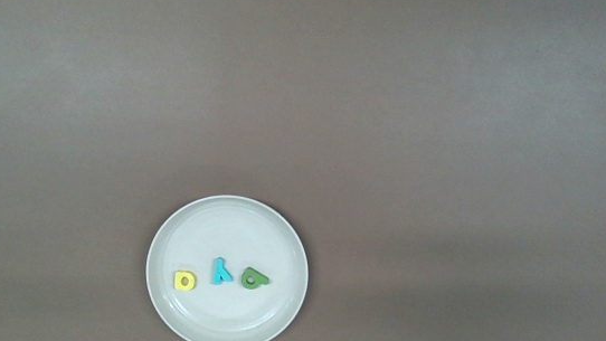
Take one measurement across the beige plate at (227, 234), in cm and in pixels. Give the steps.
Real span ~ 20.1 cm
Opposite edges: (145, 273), (308, 273)
Span in pixels = 308 - 145 = 163 px
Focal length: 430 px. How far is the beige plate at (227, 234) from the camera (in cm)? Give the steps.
Depth = focal length * real span / span in pixels = 430 * 20.1 / 163 = 53.0 cm
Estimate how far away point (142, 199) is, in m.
0.545
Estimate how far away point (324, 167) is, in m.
0.532
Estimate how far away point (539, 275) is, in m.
0.544
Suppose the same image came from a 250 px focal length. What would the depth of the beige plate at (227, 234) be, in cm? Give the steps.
Depth = focal length * real span / span in pixels = 250 * 20.1 / 163 = 30.8 cm
